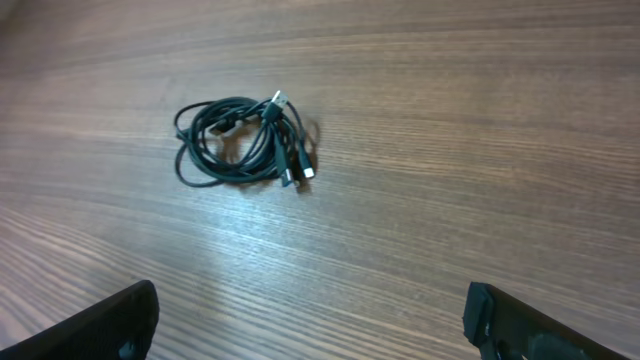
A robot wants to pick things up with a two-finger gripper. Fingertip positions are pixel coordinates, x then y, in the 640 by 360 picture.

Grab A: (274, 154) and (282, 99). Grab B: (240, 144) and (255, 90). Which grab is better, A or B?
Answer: B

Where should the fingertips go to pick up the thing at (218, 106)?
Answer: [[239, 141], [249, 93]]

